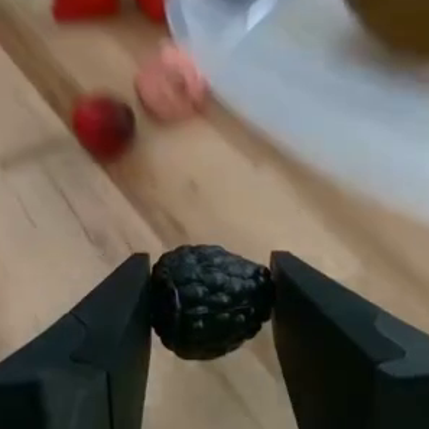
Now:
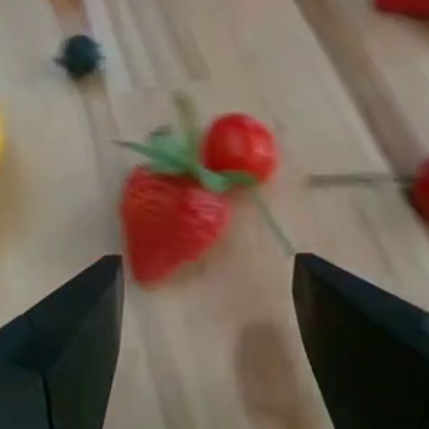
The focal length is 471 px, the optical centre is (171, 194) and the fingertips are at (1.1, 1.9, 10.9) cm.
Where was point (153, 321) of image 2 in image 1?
out of view
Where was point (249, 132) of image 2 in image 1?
out of view
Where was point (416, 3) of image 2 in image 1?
[81, 10]
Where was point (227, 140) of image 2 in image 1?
out of view
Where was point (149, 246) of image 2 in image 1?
out of view
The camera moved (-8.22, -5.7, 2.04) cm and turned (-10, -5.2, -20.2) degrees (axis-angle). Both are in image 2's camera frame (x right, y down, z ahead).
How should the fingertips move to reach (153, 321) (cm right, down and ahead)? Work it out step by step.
Match in image 1: out of view, so can't triangulate
Depth ~ 13.6 cm
Right of the camera = (x - centre x) * depth / focal length = (153 - 171) * 13.6 / 471 = -0.5 cm
Down from the camera = (y - centre y) * depth / focal length = (321 - 194) * 13.6 / 471 = 3.7 cm
Offset = (right, down, depth) - fingertips = (-0.5, 3.7, 13.6) - (1.1, 1.9, 10.9) = (-1.6, 1.8, 2.7) cm
Between the fingers? no
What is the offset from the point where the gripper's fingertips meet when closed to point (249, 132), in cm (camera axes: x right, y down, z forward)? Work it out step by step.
Match in image 1: out of view, so can't triangulate
Depth ~ 14.6 cm
Right of the camera = (x - centre x) * depth / focal length = (249 - 171) * 14.6 / 471 = 2.4 cm
Down from the camera = (y - centre y) * depth / focal length = (132 - 194) * 14.6 / 471 = -1.9 cm
Offset = (right, down, depth) - fingertips = (2.4, -1.9, 14.6) - (1.1, 1.9, 10.9) = (1.3, -3.8, 3.7) cm
Between the fingers? no
